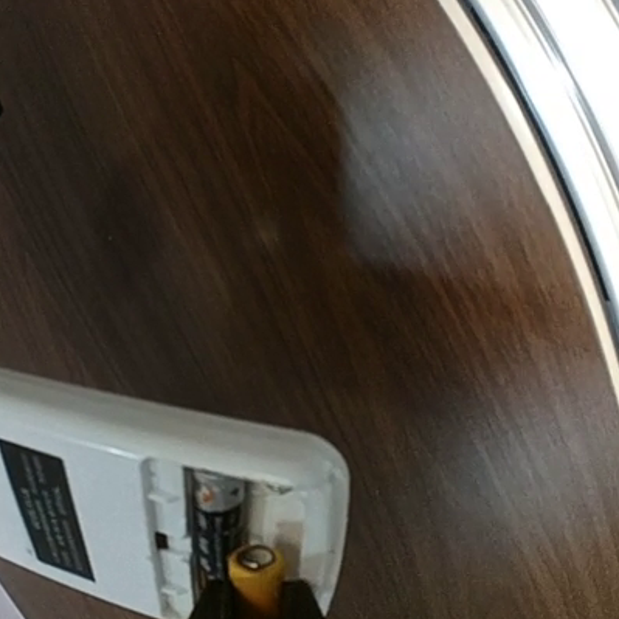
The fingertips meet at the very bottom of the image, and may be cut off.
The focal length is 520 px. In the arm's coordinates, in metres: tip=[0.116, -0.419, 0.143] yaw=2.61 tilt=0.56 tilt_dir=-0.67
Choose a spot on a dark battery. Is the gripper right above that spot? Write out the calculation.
Dark battery: at (217, 494)
Where the gripper would land: (433, 367)
Offset right in the image ≈ -0.007 m
Offset up in the image ≈ 0.026 m (measured in the arm's xy plane; from this camera angle, the point appears below the landing spot)
Image right, in the arm's axes = (cos(yaw), sin(yaw)) = (cos(2.61), sin(2.61)) = (-0.862, 0.507)
Image up, in the arm's axes = (-sin(yaw), cos(yaw)) = (-0.507, -0.862)
Move = offset right × image right + offset up × image up = -0.007 × (-0.862, 0.507) + 0.026 × (-0.507, -0.862) = (-0.007, -0.026) m
Goal = tip + move = (0.116, -0.419) + (-0.007, -0.026) = (0.109, -0.445) m
Length of the move = √((-0.007)² + (-0.026)²) = 0.027 m
Lined up (within 0.02 m)? 0.027 ≥ 0.02, so no
